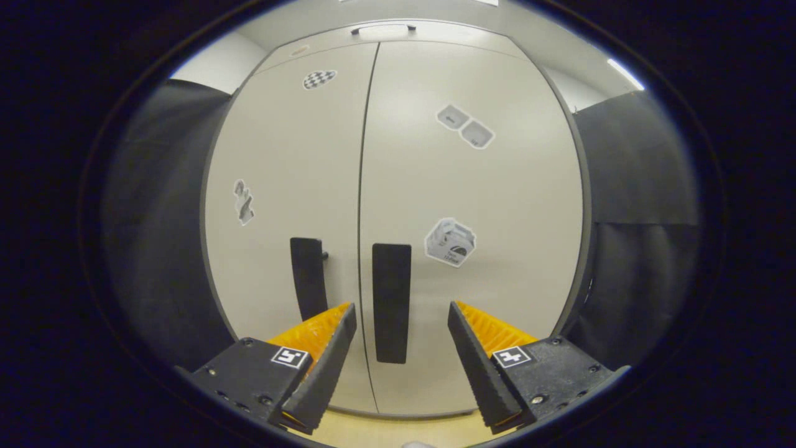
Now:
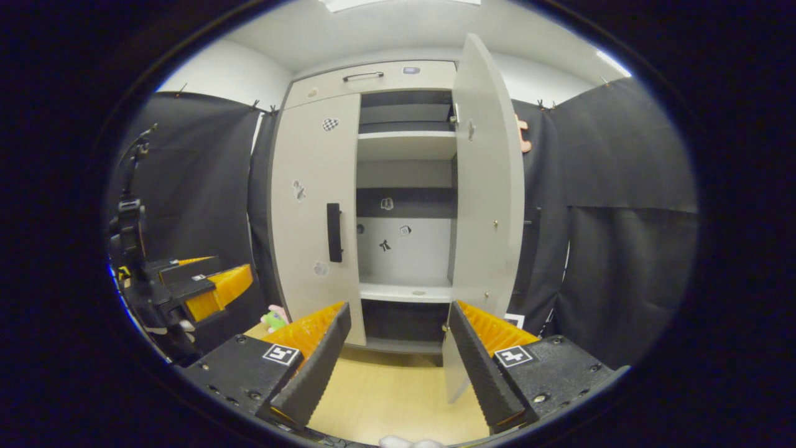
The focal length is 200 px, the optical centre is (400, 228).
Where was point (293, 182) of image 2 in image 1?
[235, 185]
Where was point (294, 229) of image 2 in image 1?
[242, 280]
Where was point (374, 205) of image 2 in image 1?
hidden
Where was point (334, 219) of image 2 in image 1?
[312, 280]
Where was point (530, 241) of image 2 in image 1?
hidden
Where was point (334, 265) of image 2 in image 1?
hidden
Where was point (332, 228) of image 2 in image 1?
[310, 299]
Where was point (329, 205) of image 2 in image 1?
[300, 244]
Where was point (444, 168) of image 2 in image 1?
hidden
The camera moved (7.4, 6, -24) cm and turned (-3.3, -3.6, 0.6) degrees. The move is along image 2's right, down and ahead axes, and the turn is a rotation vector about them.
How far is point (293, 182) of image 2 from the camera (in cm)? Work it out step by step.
Match in image 1: (235, 185)
Lens distortion: too large to triangulate
Depth by eye ≈ 42.7 cm
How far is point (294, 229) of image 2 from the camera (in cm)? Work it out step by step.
Match in image 1: (242, 280)
Lens distortion: too large to triangulate
Depth by eye ≈ 44.2 cm
